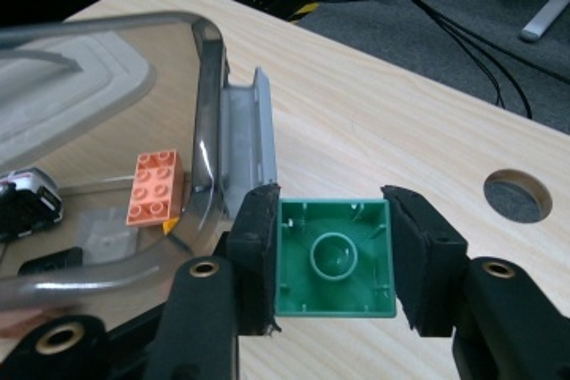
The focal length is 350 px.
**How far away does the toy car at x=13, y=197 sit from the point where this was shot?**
approximately 24 cm

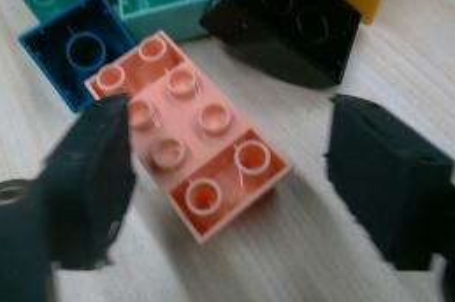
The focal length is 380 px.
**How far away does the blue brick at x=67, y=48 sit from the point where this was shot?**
approximately 13 cm

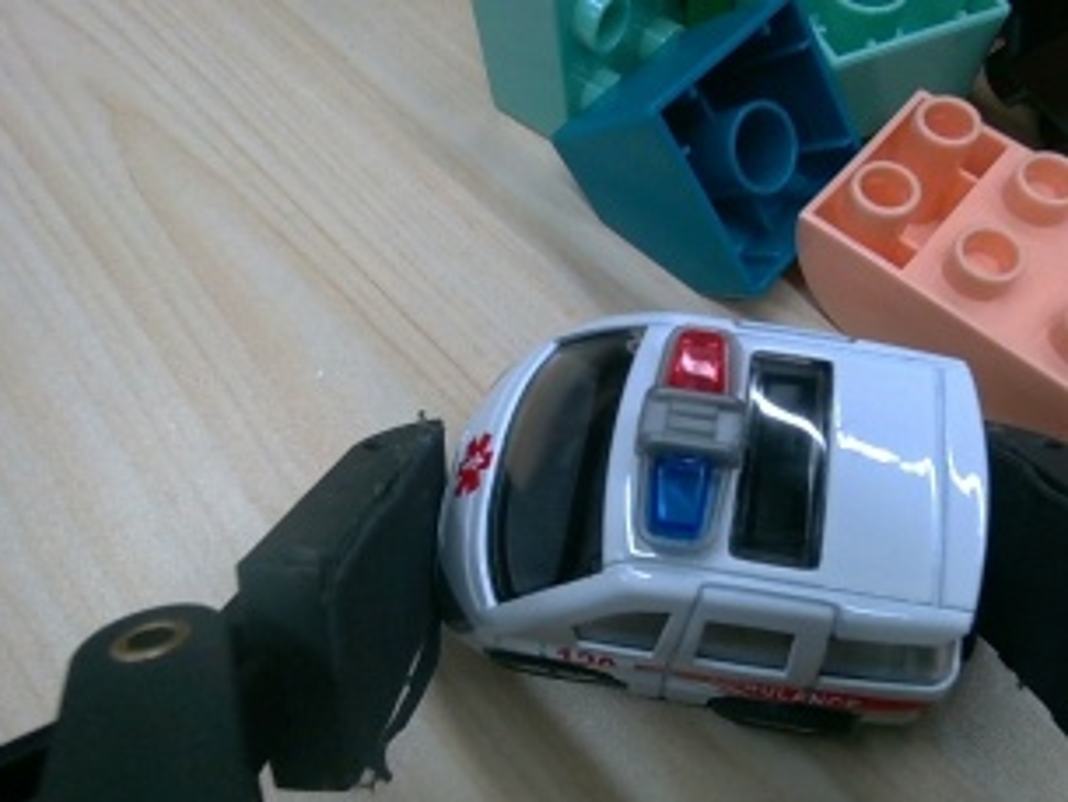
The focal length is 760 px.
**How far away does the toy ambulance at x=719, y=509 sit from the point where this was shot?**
approximately 7 cm

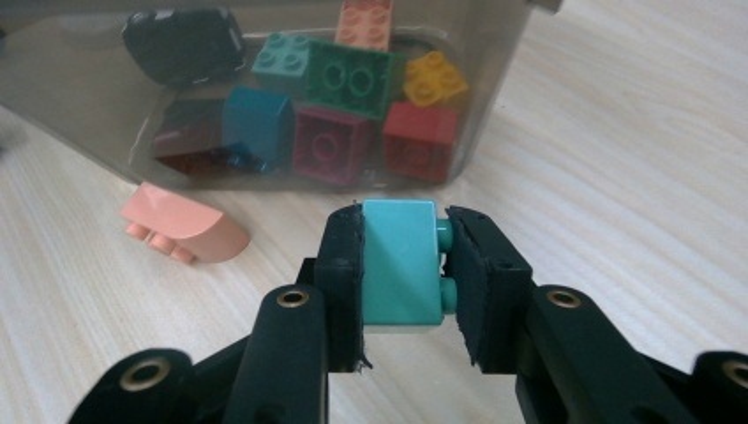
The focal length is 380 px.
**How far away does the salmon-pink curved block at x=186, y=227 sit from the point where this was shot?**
approximately 17 cm

